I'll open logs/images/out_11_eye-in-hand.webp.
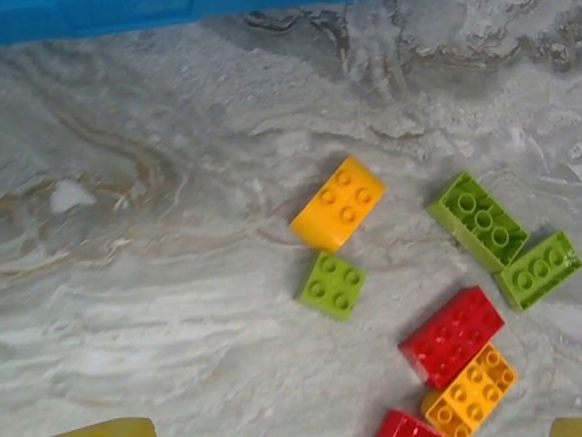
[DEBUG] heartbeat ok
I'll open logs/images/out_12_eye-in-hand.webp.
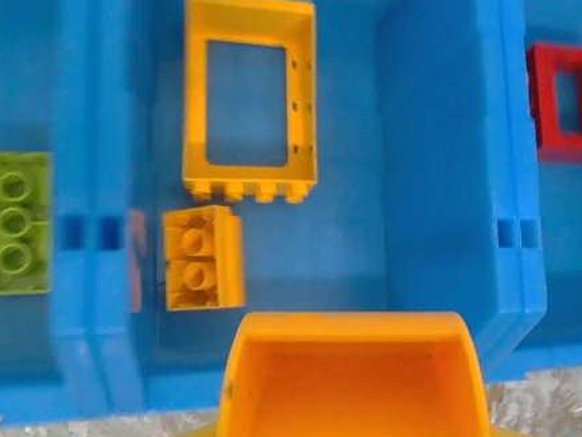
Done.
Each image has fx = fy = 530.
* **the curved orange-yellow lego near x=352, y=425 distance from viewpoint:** 7.5 cm
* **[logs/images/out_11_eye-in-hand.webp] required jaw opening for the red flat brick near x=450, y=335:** 3.6 cm
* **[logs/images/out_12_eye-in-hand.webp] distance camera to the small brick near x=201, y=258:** 25.3 cm
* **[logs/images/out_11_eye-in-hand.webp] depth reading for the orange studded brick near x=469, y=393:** 32.6 cm
